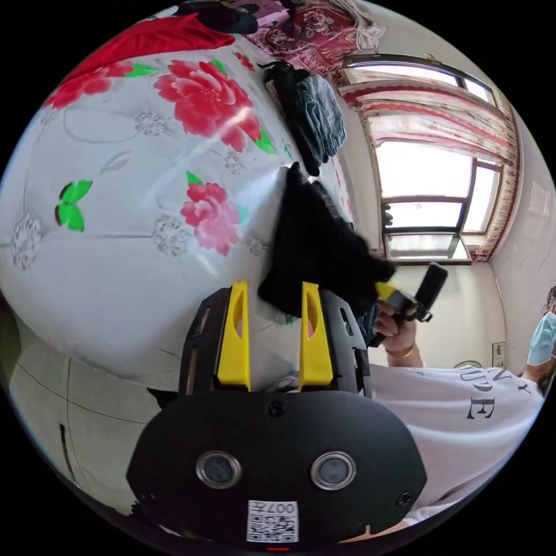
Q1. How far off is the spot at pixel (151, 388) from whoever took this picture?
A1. About 97 millimetres.

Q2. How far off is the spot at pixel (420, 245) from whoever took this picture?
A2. About 2143 millimetres.

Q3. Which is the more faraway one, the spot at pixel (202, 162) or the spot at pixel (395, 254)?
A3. The spot at pixel (395, 254).

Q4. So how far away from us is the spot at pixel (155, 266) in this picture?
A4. About 105 millimetres.

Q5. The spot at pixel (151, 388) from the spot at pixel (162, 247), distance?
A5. About 124 millimetres.

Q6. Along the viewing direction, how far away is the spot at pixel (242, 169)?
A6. About 199 millimetres.

